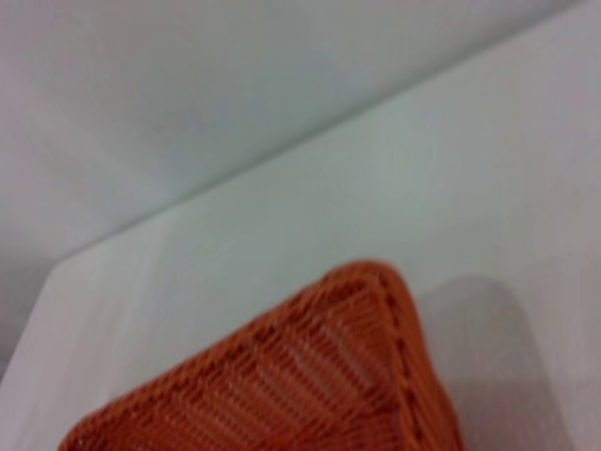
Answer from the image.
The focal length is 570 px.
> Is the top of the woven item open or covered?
Its top is open, with no lid on it.
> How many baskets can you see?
Just one.
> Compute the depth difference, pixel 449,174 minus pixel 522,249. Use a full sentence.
The difference in camera distance, pixel 449,174 minus pixel 522,249, is 6 cm.
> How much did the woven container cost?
I can't tell its price from the photo.
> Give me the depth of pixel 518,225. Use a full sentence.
Pixel 518,225 lies at roughly 31 cm from the camera.
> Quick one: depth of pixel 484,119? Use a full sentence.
The camera is separated from pixel 484,119 by 37 cm.
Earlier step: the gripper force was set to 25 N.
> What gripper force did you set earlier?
25 N.
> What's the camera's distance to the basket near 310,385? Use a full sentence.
Along the camera's viewing axis, the basket near 310,385 is 29 cm out.
